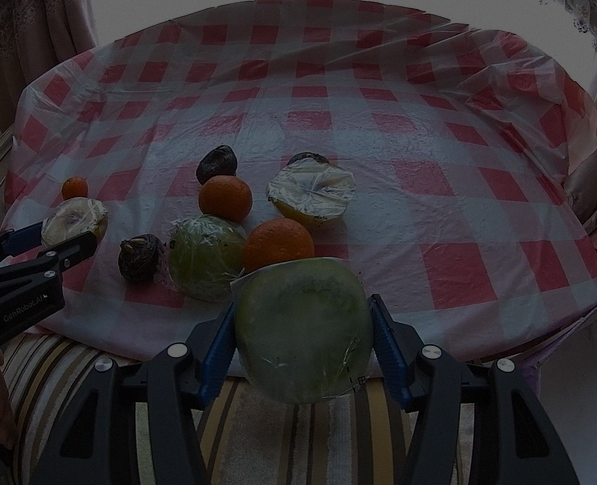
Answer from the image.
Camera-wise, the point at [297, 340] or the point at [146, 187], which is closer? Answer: point at [297, 340]
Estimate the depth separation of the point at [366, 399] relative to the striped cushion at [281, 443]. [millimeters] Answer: 20
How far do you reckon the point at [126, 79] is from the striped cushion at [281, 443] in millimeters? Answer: 641
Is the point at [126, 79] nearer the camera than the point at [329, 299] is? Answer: No.
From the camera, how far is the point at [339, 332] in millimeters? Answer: 98
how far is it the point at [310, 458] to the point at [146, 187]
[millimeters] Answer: 275
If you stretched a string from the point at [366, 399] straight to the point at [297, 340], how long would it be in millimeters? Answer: 71
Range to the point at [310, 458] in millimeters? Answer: 99
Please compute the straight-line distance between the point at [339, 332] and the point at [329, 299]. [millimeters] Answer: 14
